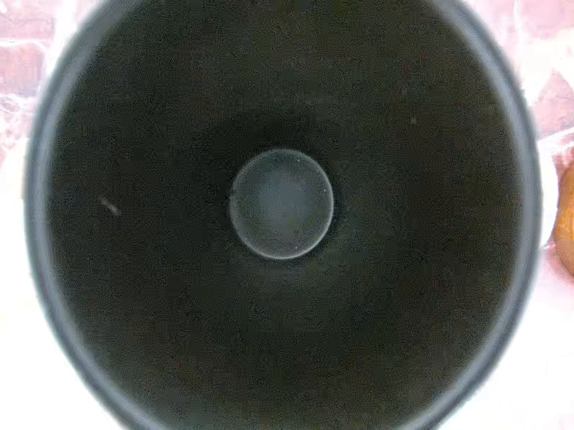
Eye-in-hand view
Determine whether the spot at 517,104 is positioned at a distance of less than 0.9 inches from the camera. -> No
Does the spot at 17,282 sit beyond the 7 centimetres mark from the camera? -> Yes
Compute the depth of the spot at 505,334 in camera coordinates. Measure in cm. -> Close to 4.4 centimetres.
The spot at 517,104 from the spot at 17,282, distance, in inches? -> About 9.5 inches apart.
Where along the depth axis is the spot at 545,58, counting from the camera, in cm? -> Depth: 15.0 centimetres.
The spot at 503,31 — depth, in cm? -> Somewhere near 14.8 centimetres.
